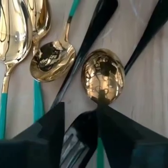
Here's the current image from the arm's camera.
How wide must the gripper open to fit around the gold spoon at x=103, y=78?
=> That'd be about 0.035 meters.
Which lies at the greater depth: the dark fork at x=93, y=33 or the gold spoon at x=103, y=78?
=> The dark fork, I'd say.
